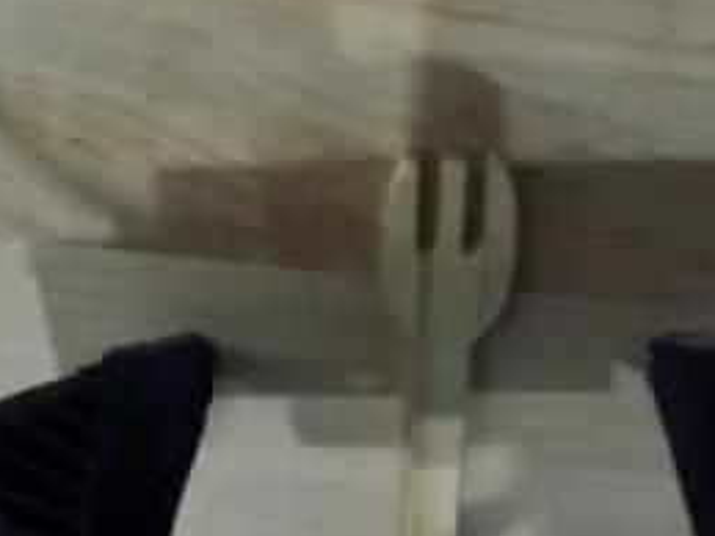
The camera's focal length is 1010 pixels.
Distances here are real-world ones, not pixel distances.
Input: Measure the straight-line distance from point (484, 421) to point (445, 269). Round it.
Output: about 4 cm
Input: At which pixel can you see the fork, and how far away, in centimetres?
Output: (440, 332), 19 cm
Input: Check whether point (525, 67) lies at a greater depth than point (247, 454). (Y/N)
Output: N
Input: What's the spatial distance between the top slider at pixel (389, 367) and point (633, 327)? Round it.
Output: no top slider in view
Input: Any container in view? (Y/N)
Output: N
